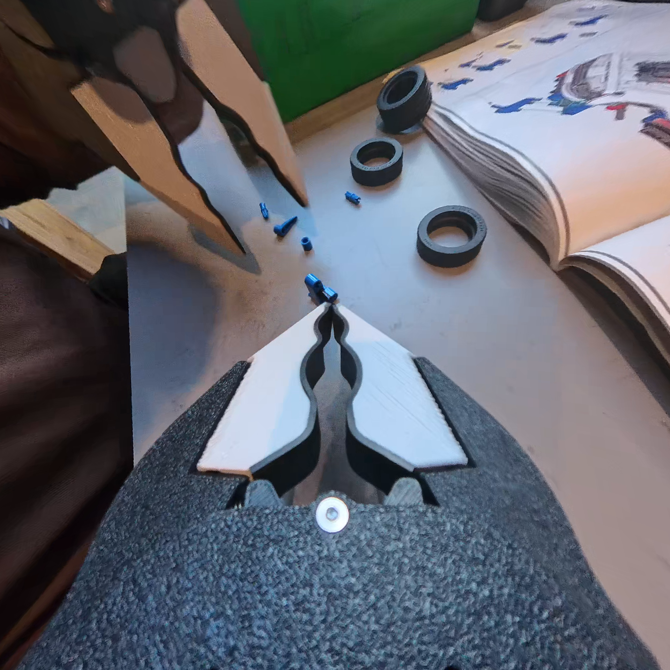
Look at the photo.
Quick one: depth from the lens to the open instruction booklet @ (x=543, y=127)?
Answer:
177mm
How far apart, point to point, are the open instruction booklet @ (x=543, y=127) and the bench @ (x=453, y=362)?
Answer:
161mm
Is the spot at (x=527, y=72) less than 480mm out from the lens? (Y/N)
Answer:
Y
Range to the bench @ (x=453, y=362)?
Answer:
162mm
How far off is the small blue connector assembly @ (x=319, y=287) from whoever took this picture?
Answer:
190mm
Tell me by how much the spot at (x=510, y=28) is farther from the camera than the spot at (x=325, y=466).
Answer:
123mm
